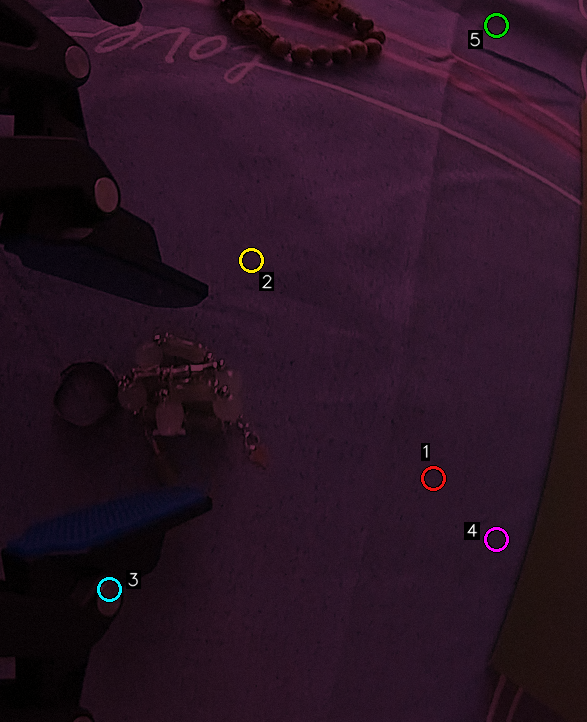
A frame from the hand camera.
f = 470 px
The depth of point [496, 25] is 7.3 inches.
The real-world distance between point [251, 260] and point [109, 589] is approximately 4.1 inches.
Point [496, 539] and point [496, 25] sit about 9.8 inches from each other.
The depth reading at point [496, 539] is 6.0 inches.
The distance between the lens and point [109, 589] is 2.9 inches.
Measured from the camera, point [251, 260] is 5.7 inches away.
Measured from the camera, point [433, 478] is 5.9 inches away.
